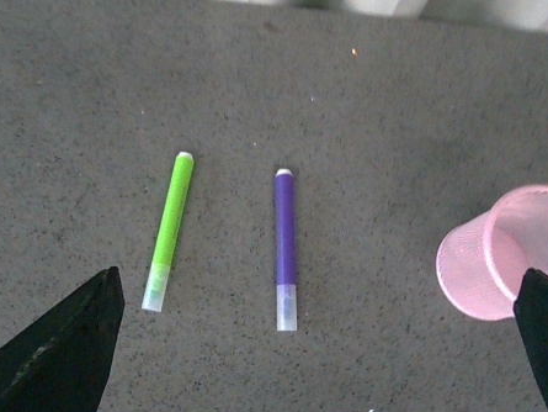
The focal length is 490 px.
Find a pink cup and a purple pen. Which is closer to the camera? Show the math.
Pink cup: pixel (542, 227), depth ≈ 36.2 cm
Purple pen: pixel (285, 180), depth ≈ 41.2 cm
Depths: 36.2 < 41.2
Closer: pink cup
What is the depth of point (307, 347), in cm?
37.8
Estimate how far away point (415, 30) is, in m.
0.487
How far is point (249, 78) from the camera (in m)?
0.456
